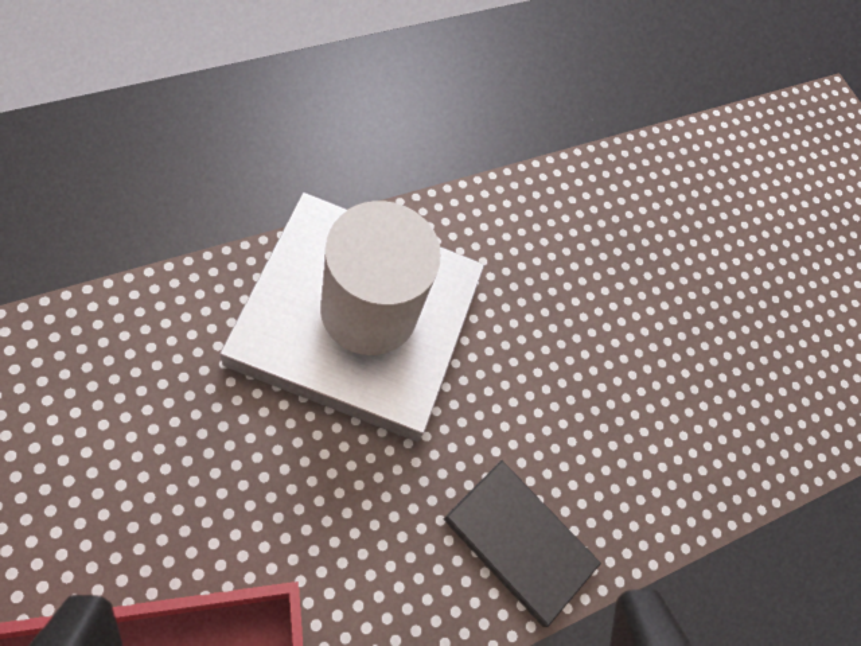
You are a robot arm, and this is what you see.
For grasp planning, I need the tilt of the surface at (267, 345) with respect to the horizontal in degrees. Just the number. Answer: 0
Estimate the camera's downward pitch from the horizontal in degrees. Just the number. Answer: 65
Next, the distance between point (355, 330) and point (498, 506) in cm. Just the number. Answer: 9.4
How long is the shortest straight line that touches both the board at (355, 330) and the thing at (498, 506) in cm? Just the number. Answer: 3.0
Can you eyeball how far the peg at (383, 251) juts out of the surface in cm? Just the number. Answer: 5.3
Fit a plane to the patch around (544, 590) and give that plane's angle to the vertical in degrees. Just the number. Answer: 90
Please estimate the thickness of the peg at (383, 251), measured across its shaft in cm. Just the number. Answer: 4.3
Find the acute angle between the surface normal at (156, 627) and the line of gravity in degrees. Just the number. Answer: 0
